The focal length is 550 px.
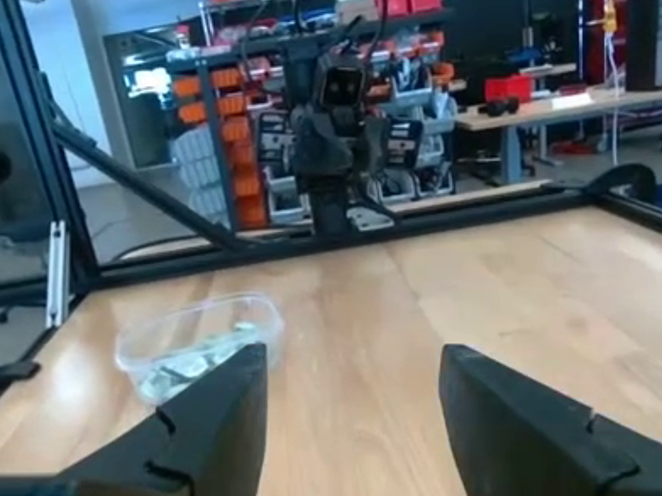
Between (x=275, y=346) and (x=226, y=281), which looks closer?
(x=275, y=346)

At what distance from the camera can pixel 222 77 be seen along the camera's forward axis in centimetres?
248.1

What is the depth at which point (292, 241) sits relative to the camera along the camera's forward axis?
2.498 ft

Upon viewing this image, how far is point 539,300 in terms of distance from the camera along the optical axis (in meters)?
0.533

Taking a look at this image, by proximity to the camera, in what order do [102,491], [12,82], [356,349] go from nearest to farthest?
[102,491] → [356,349] → [12,82]

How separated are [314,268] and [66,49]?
4796 millimetres

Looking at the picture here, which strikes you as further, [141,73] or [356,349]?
[141,73]

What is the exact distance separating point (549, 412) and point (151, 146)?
5174mm

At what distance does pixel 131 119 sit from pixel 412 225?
180.58 inches

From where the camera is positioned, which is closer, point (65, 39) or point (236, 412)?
point (236, 412)

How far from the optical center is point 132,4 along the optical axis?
4587mm

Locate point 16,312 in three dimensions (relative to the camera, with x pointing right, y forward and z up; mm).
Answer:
(-479, 799, -98)

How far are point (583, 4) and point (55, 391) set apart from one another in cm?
523.2

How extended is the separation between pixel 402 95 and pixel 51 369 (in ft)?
6.309

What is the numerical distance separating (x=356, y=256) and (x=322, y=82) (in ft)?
0.797

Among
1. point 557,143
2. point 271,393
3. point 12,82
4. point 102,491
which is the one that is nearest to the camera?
point 102,491

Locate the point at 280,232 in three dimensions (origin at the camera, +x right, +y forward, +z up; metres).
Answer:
(-0.076, 0.813, 0.022)

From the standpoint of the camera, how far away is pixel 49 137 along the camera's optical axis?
686 mm

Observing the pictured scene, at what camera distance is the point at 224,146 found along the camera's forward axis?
8.506 feet

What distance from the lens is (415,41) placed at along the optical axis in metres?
2.169

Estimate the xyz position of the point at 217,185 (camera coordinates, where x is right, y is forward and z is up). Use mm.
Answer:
(-558, 2670, 304)

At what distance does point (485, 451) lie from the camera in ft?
0.282

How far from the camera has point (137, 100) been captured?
15.642 ft
